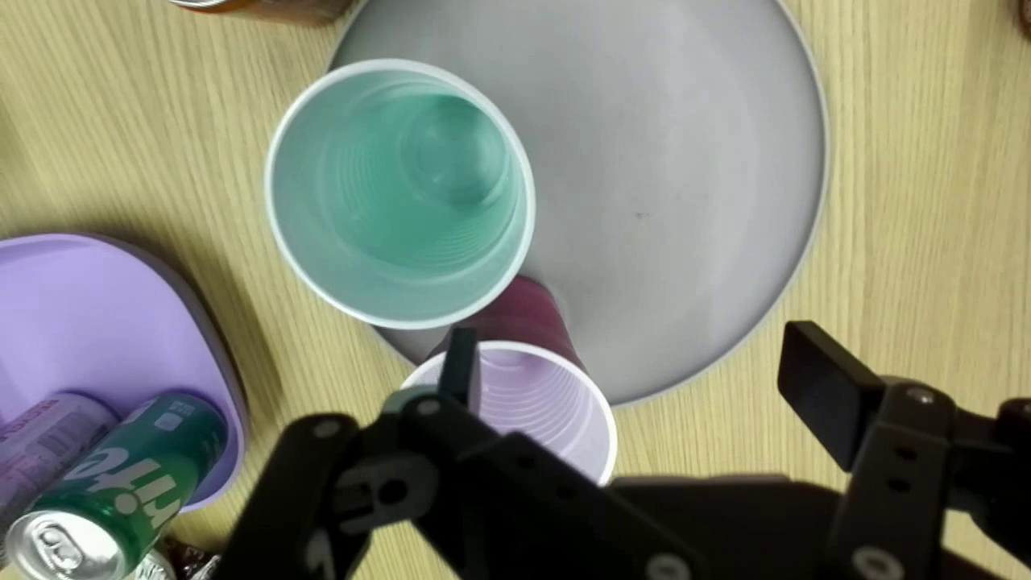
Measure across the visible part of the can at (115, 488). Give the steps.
True span ≈ 5.3 cm
Opposite edges: (85, 457), (160, 533)
Span in the image = √((160 − 85)² + (533 − 457)²) = 107 px
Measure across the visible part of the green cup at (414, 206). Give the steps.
True span ≈ 9.1 cm
Opposite edges: (298, 99), (503, 289)
Span in the image = √((503 − 298)² + (289 − 99)²) = 280 px
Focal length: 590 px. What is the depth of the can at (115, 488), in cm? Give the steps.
Depth = focal length × true span / span in the image = 590 × 5.3 / 107 = 29.2 cm
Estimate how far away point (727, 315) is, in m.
0.336
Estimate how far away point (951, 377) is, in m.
0.356
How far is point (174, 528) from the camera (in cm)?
41.0
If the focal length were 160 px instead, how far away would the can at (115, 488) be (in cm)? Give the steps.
Depth = focal length × true span / span in the image = 160 × 5.3 / 107 = 7.9 cm
